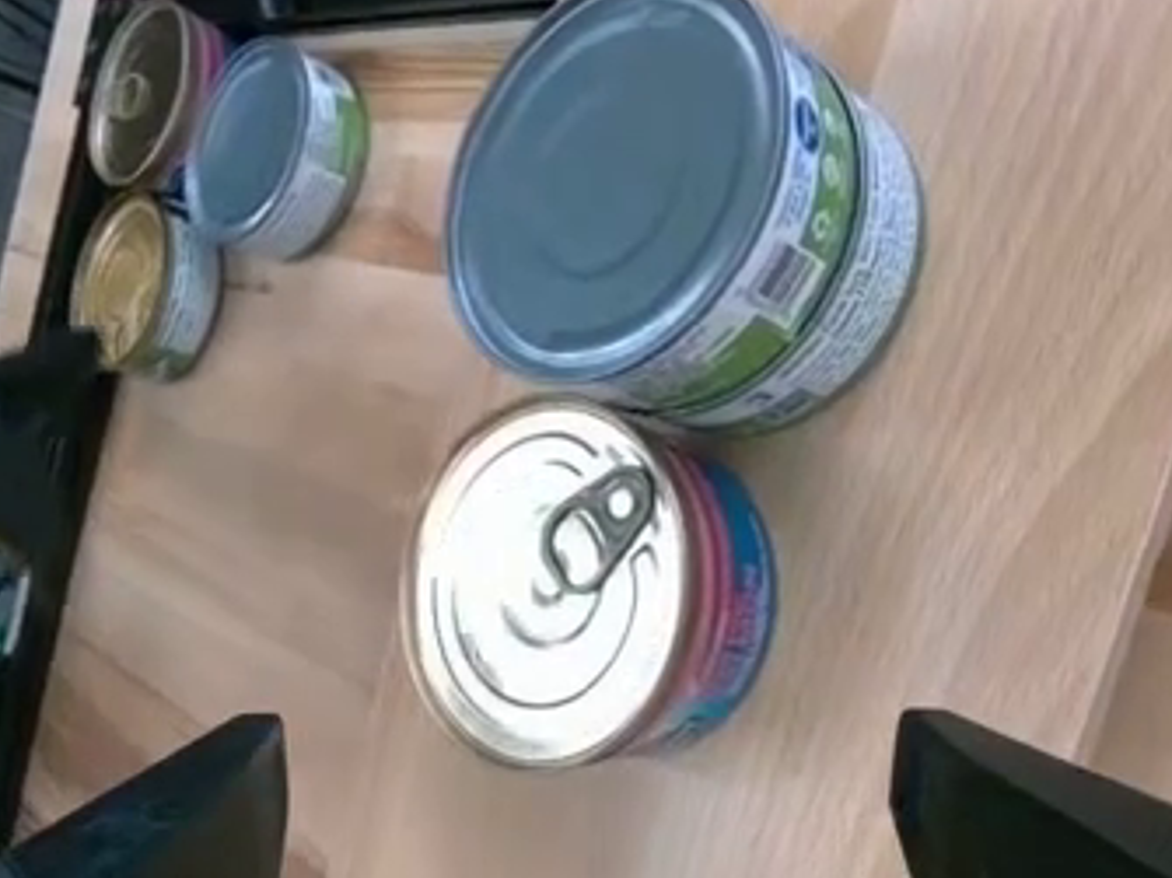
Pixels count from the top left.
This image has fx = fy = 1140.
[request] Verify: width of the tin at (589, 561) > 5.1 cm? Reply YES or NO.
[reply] YES
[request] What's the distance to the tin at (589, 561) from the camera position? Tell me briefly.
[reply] The tin at (589, 561) is at a depth of 0.248 m.
